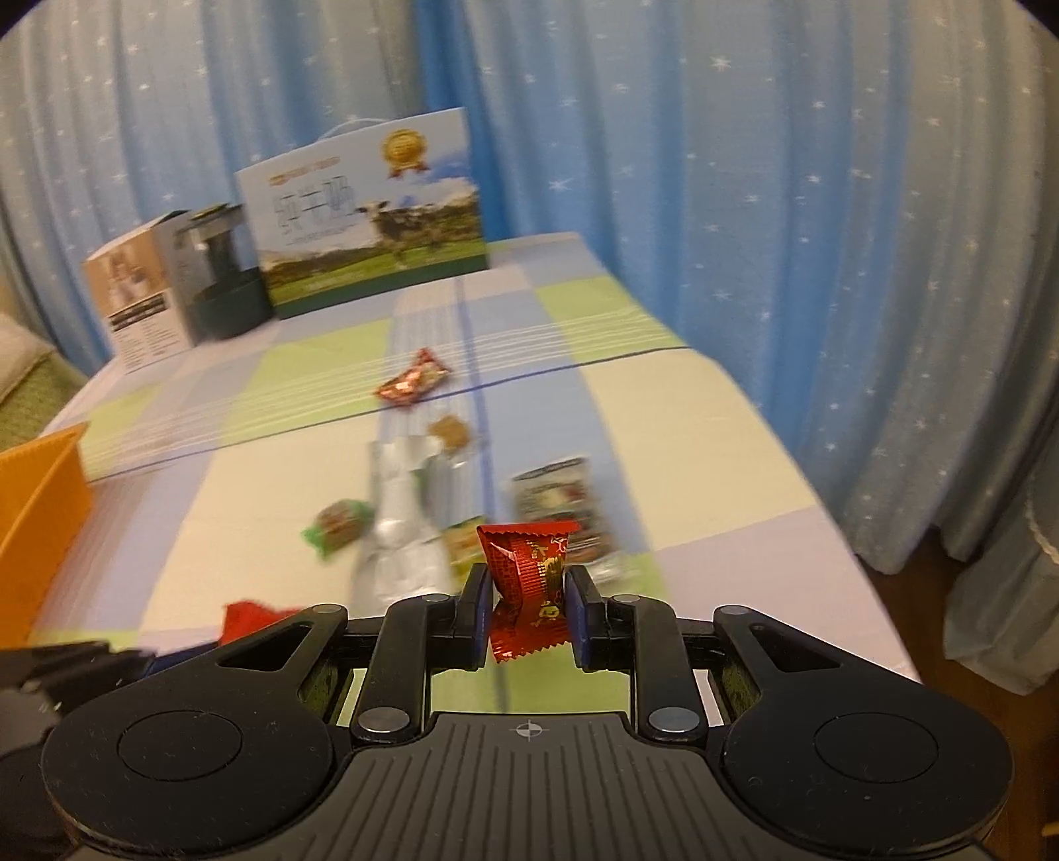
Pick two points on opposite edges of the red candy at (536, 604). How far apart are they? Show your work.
True size ≈ 3.7 cm
Opposite edges: (527, 523), (541, 649)
Size in pixels = √((541 - 527)² + (649 - 523)²) = 127 px
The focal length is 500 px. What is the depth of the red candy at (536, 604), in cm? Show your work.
Depth = focal length × true size / size in pixels = 500 × 3.7 / 127 = 14.6 cm
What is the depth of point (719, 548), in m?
0.222
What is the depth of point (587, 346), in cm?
38.3
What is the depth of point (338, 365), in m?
0.418
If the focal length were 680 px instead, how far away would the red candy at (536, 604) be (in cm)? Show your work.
Depth = focal length × true size / size in pixels = 680 × 3.7 / 127 = 19.8 cm
